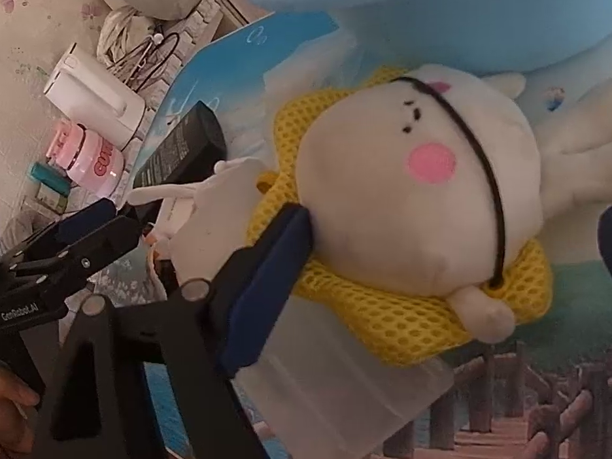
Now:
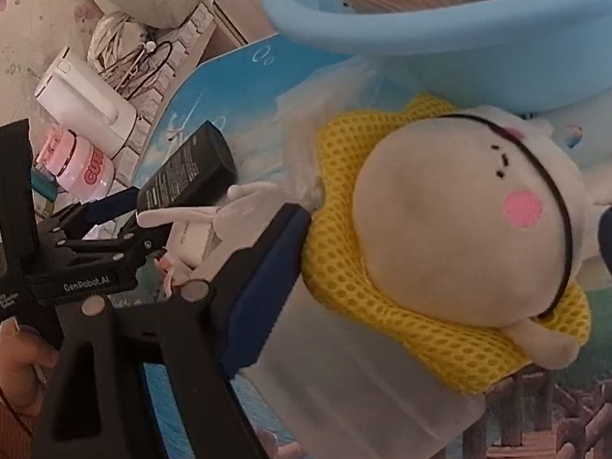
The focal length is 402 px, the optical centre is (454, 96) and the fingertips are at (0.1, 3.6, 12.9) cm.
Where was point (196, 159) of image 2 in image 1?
[187, 138]
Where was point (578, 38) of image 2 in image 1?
out of view
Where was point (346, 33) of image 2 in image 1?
out of view
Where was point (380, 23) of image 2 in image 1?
out of view
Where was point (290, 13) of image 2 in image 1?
out of view
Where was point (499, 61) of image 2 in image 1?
[462, 14]
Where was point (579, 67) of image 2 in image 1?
[551, 20]
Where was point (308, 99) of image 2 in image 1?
[293, 73]
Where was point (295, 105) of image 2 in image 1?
[280, 80]
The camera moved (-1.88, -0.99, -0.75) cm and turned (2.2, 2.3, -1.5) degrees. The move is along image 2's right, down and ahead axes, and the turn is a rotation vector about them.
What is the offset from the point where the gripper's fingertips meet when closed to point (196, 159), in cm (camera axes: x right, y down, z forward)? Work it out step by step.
Same point in image 1: (187, 138)
Lens distortion: too large to triangulate
Depth: about 22.5 cm
Right of the camera: about -17.2 cm
Down from the camera: about 4.1 cm
From the fingertips = (right, down, depth) - fingertips = (-17.2, 4.1, 22.5) - (0.1, 3.6, 12.9) = (-17.3, 0.5, 9.6) cm
Between the fingers? no
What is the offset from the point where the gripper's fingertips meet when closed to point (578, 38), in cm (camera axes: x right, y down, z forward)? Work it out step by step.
Same point in image 1: out of view, so can't triangulate
Depth: about 13.4 cm
Right of the camera: about 4.3 cm
Down from the camera: about -2.0 cm
From the fingertips = (right, down, depth) - fingertips = (4.3, -2.0, 13.4) - (0.1, 3.6, 12.9) = (4.2, -5.6, 0.5) cm
Between the fingers? no
